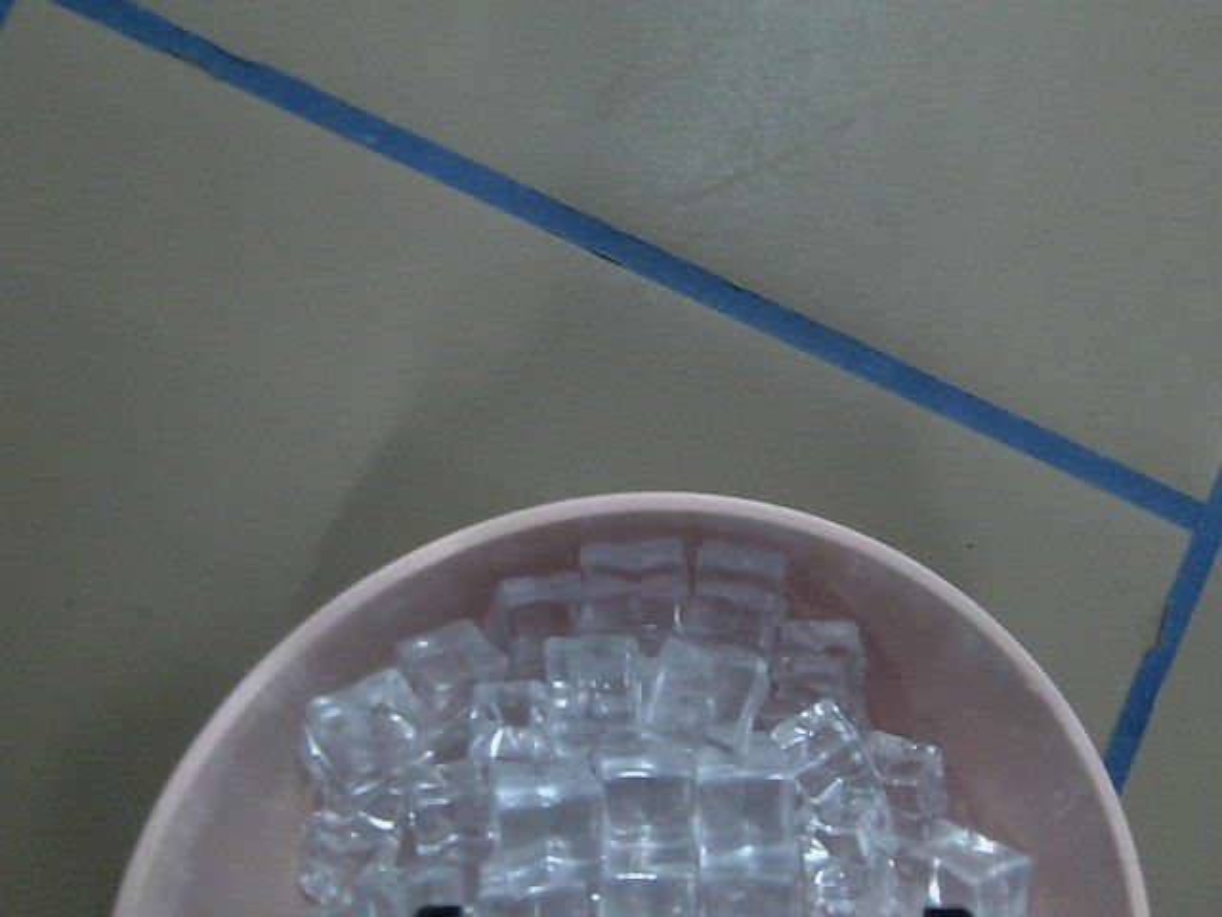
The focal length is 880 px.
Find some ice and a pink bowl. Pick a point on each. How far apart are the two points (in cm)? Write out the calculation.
Ice: at (711, 688), depth ~ 20.3 cm
Pink bowl: at (957, 686), depth ~ 19.8 cm
Offset across the image ~ 5.5 cm
Depth offset = 20.3 - 19.8 = 0.5 cm
Straight-line distance = sqrt(offset across the image**2 + depth offset**2) = sqrt(5.5**2 + 0.5**2) = 5.5 cm
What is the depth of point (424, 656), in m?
0.218
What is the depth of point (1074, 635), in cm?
27.6
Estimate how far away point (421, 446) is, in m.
0.262
